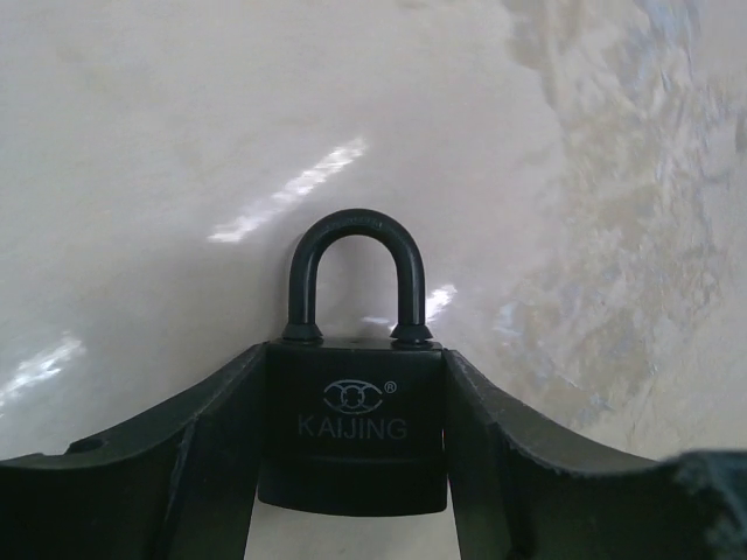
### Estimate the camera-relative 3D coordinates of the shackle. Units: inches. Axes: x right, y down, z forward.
[-0.5, -0.7, 5.4]

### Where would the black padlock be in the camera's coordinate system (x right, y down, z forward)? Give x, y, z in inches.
[-0.3, 1.8, 5.0]

